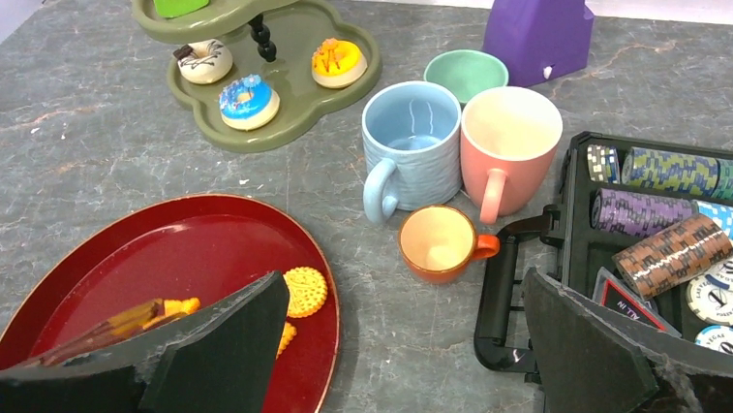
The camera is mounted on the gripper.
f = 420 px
**find the forward offset of the blue mug at pixel 411,136 from the fingertips along the gripper's axis
[A] 131 mm
[B] 90 mm
[C] 190 mm
[D] 275 mm**
D

**The green mug at pixel 466,73 — depth?
[A] 469 mm
[B] 231 mm**
A

**Would you say the orange cup is left or right of the gripper?
[A] left
[B] right**
B

**Along the tool's pointing axis, how far past the tip is the orange cup?
[A] 133 mm
[B] 77 mm**
A

**Is the pink mug at pixel 508,136 at a distance of less than 400 mm from the tips of the gripper fingers?
[A] Yes
[B] No**
A

**How far to the side of the end effector does the green mug at pixel 466,73 lie?
[A] left by 66 mm
[B] right by 66 mm**
B

